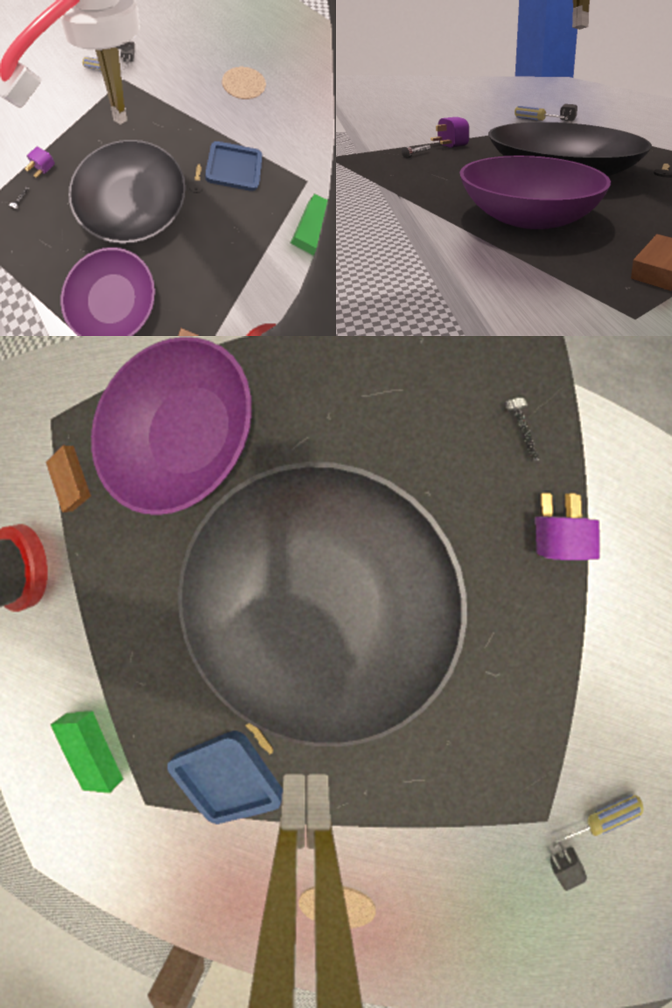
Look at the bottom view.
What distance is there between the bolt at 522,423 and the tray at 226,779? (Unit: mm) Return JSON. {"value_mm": 374}
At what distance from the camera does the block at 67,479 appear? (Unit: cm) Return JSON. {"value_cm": 24.9}
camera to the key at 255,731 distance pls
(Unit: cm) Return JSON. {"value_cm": 32.5}
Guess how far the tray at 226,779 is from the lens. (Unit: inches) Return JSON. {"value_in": 13.8}
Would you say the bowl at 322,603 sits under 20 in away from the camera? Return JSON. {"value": true}
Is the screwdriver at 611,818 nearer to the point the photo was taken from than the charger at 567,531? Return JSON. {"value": false}
